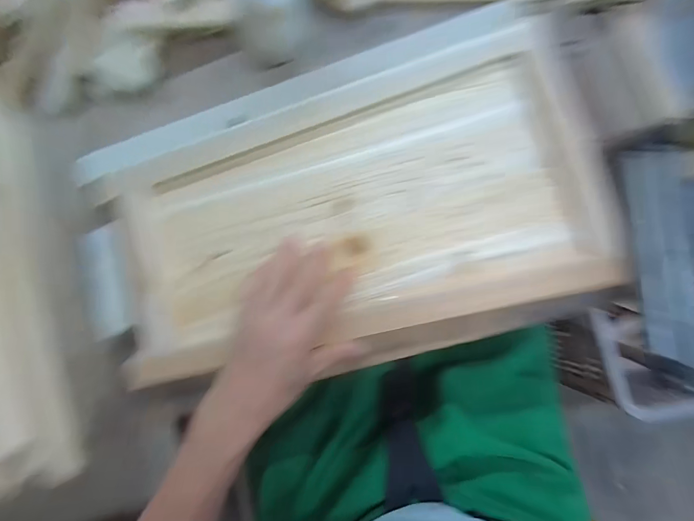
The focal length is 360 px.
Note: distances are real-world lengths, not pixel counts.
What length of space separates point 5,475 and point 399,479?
1.214 ft

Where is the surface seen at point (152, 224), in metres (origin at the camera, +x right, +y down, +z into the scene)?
(-0.187, -0.033, 0.346)

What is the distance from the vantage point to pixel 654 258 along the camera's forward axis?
275 millimetres

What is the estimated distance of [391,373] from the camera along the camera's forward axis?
436 mm

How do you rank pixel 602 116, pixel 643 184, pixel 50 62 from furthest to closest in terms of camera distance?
pixel 50 62, pixel 602 116, pixel 643 184

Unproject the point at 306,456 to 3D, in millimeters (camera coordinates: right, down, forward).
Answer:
(-45, 217, 382)

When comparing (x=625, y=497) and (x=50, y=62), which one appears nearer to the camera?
(x=50, y=62)

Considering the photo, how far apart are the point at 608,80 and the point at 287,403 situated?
406mm

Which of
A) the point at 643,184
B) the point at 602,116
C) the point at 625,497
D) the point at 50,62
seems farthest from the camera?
the point at 625,497

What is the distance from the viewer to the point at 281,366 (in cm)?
27.2

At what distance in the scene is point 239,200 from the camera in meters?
0.358

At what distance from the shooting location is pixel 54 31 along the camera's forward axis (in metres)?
0.365

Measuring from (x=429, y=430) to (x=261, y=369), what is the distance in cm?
19.7

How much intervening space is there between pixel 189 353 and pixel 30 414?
0.168m

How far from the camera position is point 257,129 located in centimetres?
36.0

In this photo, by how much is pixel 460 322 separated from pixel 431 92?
0.224 metres

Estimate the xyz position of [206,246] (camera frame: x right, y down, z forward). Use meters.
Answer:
(-0.135, -0.013, 0.345)

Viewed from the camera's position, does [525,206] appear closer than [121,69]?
Yes

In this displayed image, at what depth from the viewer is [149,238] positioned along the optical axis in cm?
34.4

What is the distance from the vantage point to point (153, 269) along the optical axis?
0.338 m

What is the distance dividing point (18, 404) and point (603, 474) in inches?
46.06

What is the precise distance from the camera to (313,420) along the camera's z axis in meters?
0.405
